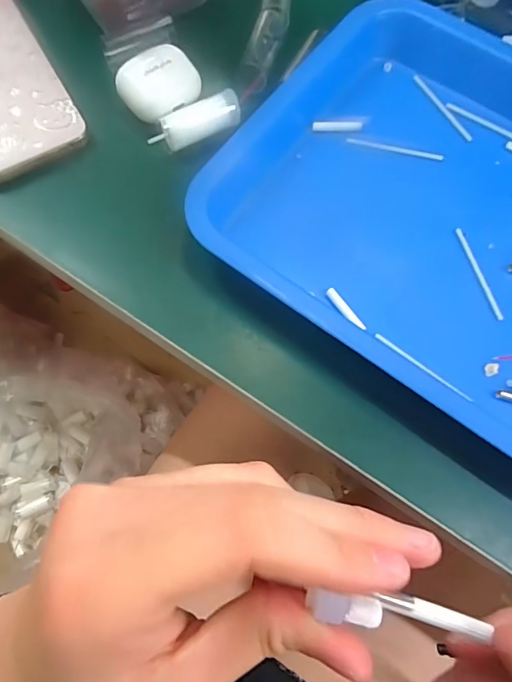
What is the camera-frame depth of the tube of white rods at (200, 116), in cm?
29.2
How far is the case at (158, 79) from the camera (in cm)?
29.2
